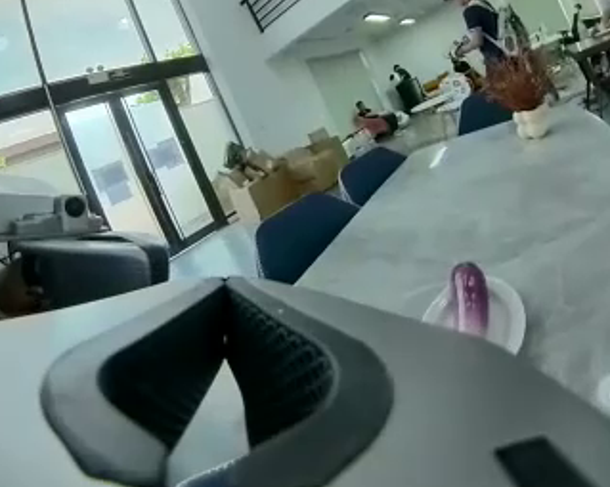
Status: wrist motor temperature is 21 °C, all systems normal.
dist the surface at (x=266, y=88) to the surface at (x=64, y=12) (metres)? Round it. Reply in plain English. The surface at (x=64, y=12) lies at a distance from the surface at (x=266, y=88) of about 3.7 metres.
Give me the direct distance from the surface at (x=381, y=134) to the eggplant near (x=467, y=296). (in metres) Round it. Reply in plain English. The actual distance between the surface at (x=381, y=134) and the eggplant near (x=467, y=296) is close to 6.8 metres.
Of the two, the surface at (x=220, y=12) and the surface at (x=381, y=134), which one is farther back? Reply in plain English. Seen from the camera, of the surface at (x=220, y=12) and the surface at (x=381, y=134) the further one is the surface at (x=381, y=134).
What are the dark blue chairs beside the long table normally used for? They are normally used for sitting on.
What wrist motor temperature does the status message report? The status message reports a wrist motor temperature of 21 °C.
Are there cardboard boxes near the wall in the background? Yes, there are cardboard boxes near the wall.
Does the camera see the eggplant near (x=467, y=296) from a shorter distance than the surface at (x=348, y=128)? Yes or no? yes
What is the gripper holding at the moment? Nothing
